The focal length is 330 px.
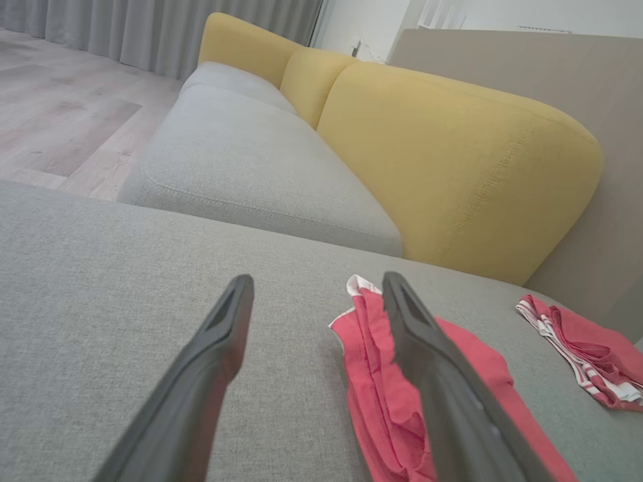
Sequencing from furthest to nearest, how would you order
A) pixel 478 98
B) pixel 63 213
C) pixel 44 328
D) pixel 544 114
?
pixel 478 98
pixel 544 114
pixel 63 213
pixel 44 328

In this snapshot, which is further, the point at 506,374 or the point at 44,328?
the point at 506,374

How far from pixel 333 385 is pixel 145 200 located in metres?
0.44

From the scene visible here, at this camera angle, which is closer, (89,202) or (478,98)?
(89,202)

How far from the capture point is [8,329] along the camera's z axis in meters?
0.19

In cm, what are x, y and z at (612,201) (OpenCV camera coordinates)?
(60.8, -8.2, 67.7)

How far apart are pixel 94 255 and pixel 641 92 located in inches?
39.08

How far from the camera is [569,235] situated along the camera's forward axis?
73.9cm

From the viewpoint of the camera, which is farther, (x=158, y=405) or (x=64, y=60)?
(x=64, y=60)

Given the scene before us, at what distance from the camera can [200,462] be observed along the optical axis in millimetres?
61

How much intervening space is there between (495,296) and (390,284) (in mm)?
485

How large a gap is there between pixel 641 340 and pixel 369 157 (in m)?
0.85

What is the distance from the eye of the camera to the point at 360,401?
0.20 meters

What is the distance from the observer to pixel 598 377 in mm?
362

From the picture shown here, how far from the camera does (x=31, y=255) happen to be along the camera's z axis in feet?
0.81

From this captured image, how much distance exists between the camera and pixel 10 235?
10.17 inches

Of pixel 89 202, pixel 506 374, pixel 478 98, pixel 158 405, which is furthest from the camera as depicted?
pixel 478 98

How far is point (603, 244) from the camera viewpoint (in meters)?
0.68

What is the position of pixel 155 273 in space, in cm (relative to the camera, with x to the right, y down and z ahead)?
(-14.2, 2.8, 27.4)

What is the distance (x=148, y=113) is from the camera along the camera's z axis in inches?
76.66

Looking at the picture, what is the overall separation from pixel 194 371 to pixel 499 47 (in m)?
1.32

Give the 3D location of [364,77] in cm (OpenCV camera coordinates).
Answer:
(15.9, -60.4, 123.1)

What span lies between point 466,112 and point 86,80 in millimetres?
2421
